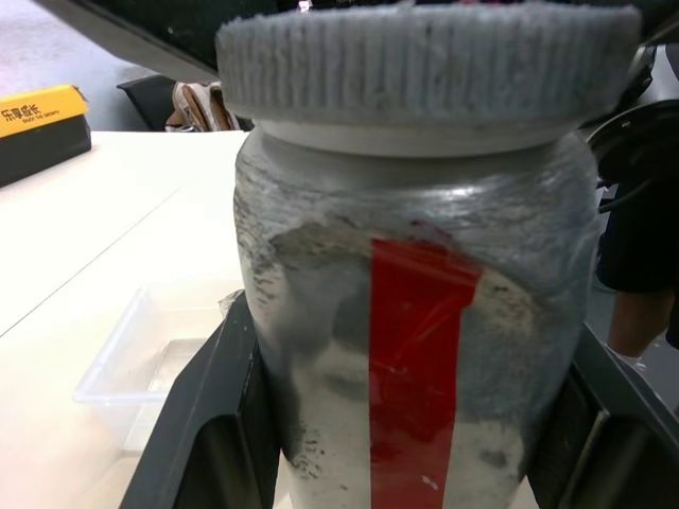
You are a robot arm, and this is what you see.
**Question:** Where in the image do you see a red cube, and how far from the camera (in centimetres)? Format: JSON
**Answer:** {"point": null, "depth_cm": null}

**Question:** Depth estimate for the spot at 242,393, please. (in centimetres) Format: JSON
**Answer:** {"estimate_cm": 6.0}

**Question:** For this image, determine the depth of the spot at 372,388. (in centimetres) Format: JSON
**Answer:** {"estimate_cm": 5.7}

**Question:** Find any box. Give the pixel, then the depth in centimetres. Format: JSON
**Answer:** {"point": [144, 376], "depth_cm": 24.5}

